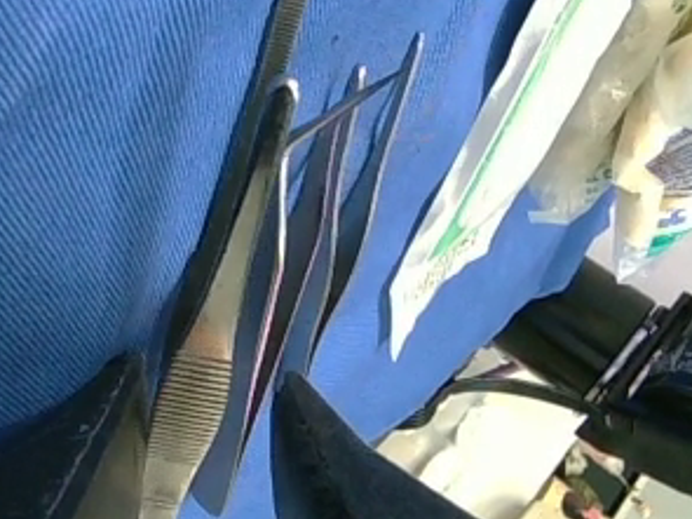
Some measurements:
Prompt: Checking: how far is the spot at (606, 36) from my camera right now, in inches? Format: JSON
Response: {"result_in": 9.0}

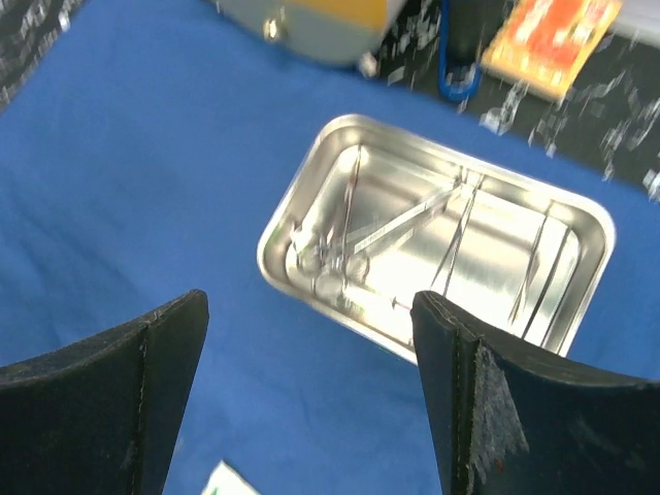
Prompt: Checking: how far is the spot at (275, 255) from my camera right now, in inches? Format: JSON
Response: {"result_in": 14.0}

